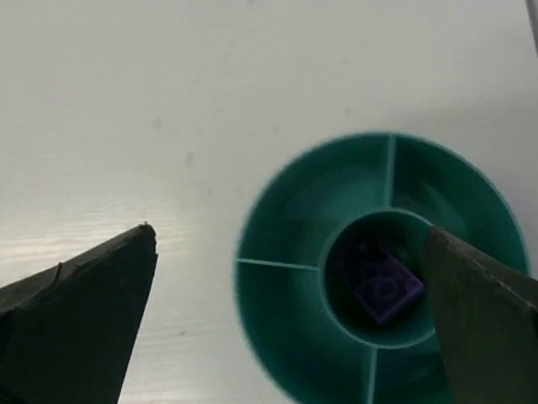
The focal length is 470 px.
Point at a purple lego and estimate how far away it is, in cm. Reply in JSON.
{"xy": [380, 282], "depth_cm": 25.4}
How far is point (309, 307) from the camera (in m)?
0.290
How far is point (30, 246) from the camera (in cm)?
33.8
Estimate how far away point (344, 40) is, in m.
0.360
